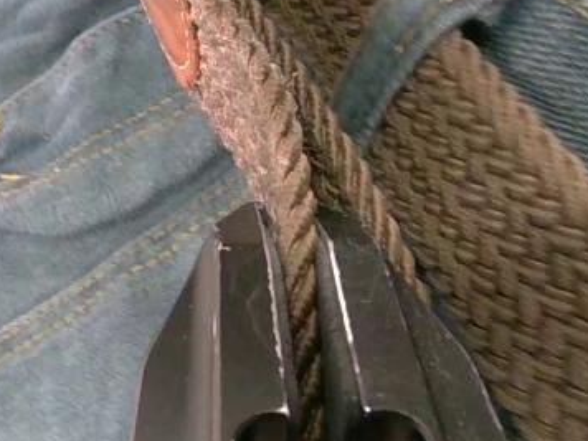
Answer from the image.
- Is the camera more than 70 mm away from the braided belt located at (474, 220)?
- yes
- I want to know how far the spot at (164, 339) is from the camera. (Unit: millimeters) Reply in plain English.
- The spot at (164, 339) sits about 68 mm away.
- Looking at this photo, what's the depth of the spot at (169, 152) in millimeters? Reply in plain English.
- It's roughly 155 mm from the lens.
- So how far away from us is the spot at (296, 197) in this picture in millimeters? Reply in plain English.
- Close to 79 mm.
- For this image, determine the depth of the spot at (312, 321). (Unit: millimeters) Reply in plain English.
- The depth is 72 mm.
